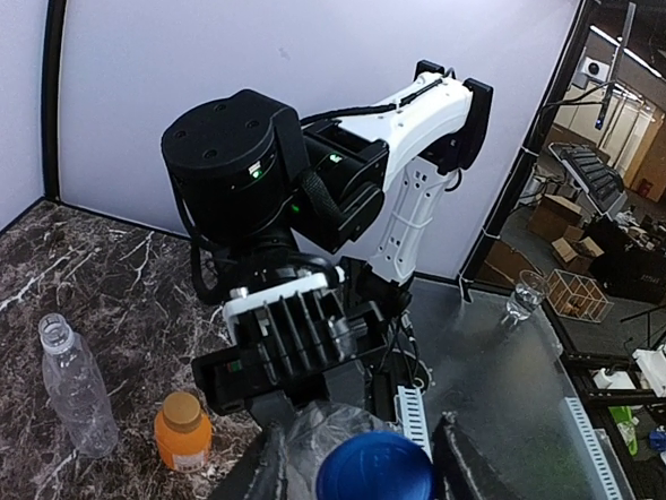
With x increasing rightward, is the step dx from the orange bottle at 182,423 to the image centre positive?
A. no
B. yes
B

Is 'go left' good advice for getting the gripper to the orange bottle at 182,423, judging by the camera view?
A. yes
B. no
A

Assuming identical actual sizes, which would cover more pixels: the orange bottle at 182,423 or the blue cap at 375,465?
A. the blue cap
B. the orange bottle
A

